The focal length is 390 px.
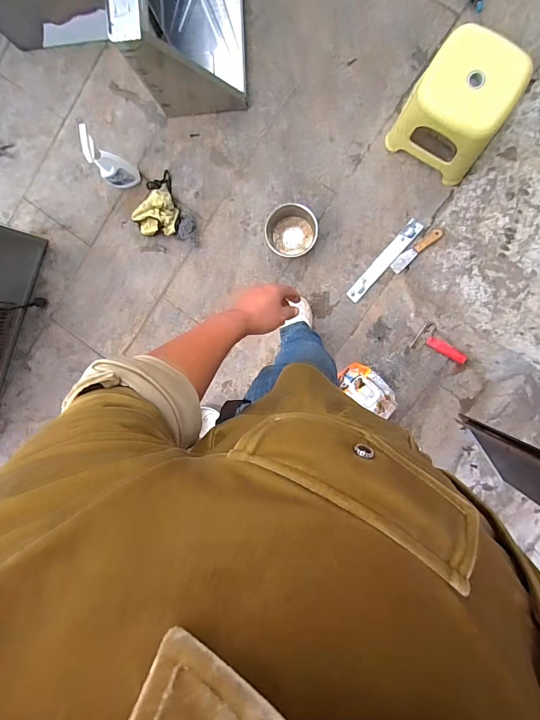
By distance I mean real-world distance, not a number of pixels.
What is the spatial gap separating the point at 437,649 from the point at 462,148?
1.30 metres

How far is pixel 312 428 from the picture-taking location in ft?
0.64

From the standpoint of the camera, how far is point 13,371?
1425 millimetres

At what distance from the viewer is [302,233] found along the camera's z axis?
1279 mm

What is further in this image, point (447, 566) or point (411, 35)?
point (411, 35)

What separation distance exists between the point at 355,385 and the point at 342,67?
1.03m

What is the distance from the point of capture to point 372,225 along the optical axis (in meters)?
1.27

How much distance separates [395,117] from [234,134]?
52.6cm

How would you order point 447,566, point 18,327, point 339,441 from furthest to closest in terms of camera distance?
point 18,327 > point 339,441 > point 447,566

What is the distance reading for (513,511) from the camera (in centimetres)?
114.8

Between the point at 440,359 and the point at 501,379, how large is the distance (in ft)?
0.60

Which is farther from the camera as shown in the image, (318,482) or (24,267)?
(24,267)

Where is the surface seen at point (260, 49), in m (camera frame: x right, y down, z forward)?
(-0.031, -1.026, 1.274)

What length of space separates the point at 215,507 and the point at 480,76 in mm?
1295

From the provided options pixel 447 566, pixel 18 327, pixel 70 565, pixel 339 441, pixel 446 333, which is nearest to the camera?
pixel 70 565

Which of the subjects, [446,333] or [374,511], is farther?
[446,333]

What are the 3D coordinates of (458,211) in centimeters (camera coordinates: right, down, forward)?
(59.9, -47.4, 122.6)

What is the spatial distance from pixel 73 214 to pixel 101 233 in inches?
4.77

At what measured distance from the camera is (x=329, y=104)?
124.6 cm

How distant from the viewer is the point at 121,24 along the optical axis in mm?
959

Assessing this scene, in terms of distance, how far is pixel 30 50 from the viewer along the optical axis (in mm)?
1358

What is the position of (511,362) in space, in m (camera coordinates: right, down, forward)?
(0.722, 0.008, 1.151)

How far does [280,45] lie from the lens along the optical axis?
1.27 metres
